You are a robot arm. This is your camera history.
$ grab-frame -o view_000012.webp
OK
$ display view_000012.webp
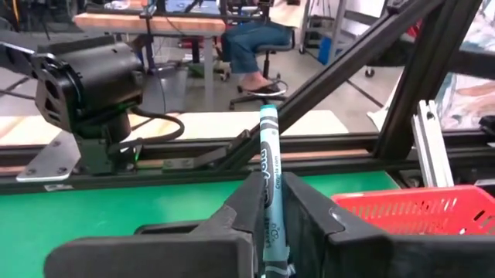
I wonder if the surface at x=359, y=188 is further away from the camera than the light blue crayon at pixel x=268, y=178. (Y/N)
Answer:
Y
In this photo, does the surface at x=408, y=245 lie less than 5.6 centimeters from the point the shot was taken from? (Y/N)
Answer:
Y
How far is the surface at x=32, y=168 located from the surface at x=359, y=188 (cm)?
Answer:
38.5 centimeters
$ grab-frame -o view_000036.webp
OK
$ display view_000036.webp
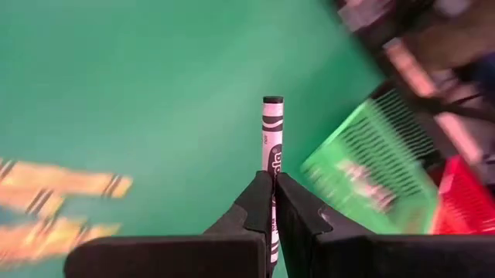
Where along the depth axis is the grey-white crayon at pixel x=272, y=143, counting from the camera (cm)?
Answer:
10.2 centimeters
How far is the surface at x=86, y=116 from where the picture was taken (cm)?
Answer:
20.4 centimeters
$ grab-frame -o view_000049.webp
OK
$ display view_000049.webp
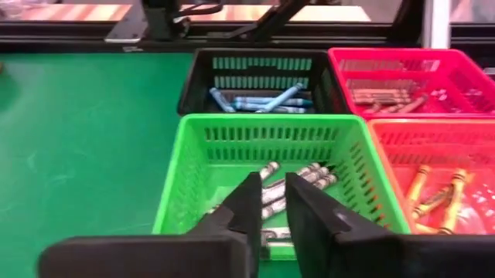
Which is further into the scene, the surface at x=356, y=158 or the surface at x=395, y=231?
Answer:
The surface at x=356, y=158
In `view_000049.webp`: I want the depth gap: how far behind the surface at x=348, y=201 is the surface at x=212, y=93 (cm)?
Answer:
8.3 centimeters
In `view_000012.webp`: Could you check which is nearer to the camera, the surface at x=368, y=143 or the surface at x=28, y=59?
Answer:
The surface at x=28, y=59
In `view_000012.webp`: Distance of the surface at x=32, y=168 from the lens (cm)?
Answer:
27.7 centimeters
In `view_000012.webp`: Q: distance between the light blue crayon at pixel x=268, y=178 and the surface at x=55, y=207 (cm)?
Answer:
27.4 centimeters
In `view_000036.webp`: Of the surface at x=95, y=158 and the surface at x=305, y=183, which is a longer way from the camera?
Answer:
The surface at x=305, y=183
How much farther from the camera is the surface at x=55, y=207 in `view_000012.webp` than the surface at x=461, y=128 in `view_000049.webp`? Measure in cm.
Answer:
5.2 centimeters
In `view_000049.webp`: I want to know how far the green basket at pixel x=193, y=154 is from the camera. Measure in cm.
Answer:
21.1 centimeters
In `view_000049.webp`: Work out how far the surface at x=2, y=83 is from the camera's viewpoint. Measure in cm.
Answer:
31.9 centimeters
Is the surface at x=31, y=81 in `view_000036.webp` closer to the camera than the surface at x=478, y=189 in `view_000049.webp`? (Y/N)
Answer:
Y
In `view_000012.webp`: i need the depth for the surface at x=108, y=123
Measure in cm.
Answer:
25.8 centimeters
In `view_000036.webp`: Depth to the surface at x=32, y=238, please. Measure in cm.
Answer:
15.6 centimeters
